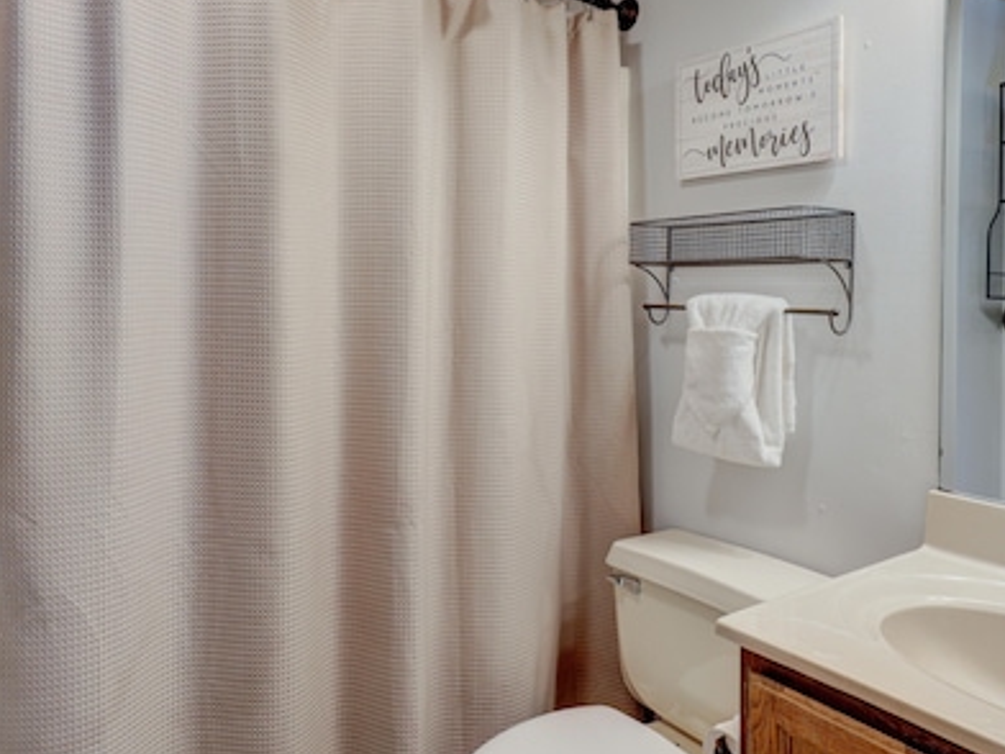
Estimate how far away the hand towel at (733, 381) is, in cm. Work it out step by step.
Opposite edges: (735, 293), (735, 464)
Physical size ≈ 33.4 cm
Apparent size = 464 − 293 = 171 px
Focal length ≈ 740 px
Distance from the camera = focal length × physical size ÷ apparent size = 740 × 33.4 ÷ 171 = 144.5 cm
